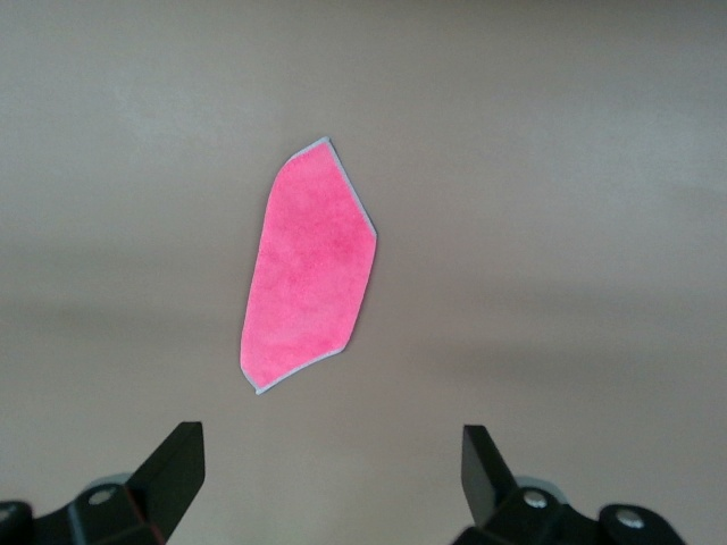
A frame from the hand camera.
farther from camera (point (113, 492) vs point (628, 151)) - Point (628, 151)
farther from camera (point (559, 469) vs point (566, 106)) - Point (559, 469)
point (686, 251) range from camera - 0.530 metres
